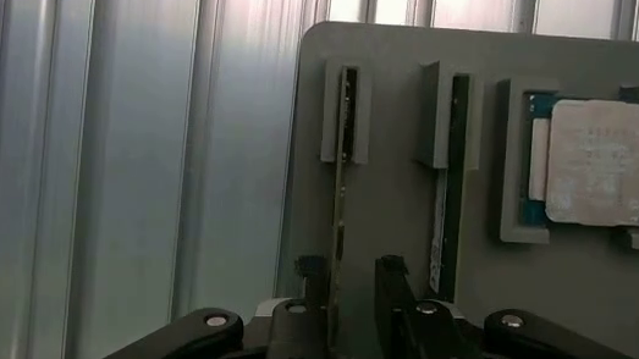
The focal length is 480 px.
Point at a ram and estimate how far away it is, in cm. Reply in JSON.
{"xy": [347, 115], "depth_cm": 15.8}
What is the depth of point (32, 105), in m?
0.18
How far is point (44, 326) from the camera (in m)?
0.18
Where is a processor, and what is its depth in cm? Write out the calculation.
Pixel: (598, 164)
Opposite edges: (593, 225), (601, 101)
Size in the image = √((601 - 593)² + (225 - 101)²) = 124 px
Actual size ≈ 4.3 cm
Depth = focal length × actual size / size in the image = 480 × 4.3 / 124 = 16.6 cm
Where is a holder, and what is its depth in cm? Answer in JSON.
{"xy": [391, 54], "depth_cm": 17.6}
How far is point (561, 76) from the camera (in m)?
0.18
